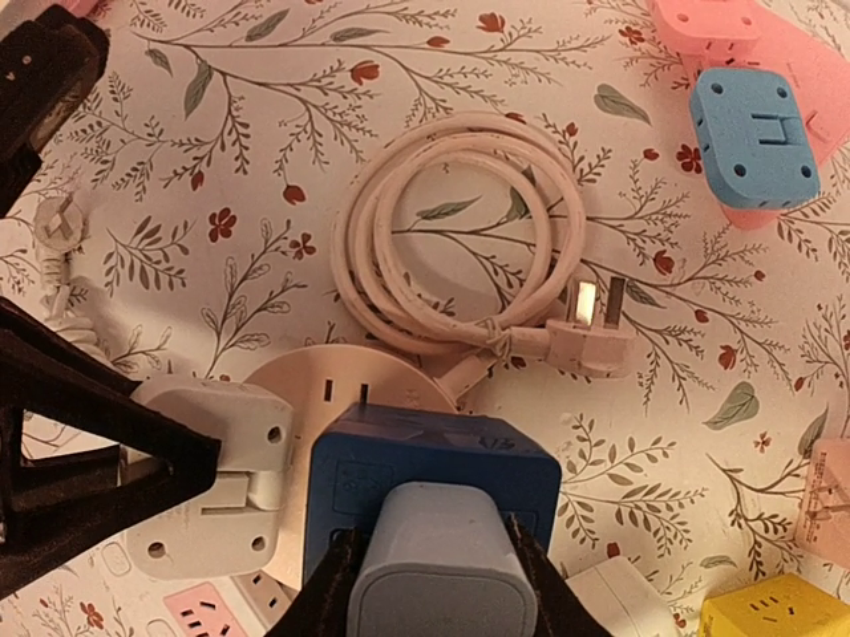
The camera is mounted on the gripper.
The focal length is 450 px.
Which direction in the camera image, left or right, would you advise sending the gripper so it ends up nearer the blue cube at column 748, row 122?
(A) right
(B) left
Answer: A
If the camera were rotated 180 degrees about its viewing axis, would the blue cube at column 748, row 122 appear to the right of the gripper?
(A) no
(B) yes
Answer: A
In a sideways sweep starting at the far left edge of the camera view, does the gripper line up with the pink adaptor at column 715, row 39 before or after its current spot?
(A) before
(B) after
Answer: B
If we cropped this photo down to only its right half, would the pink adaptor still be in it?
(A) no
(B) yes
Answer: B
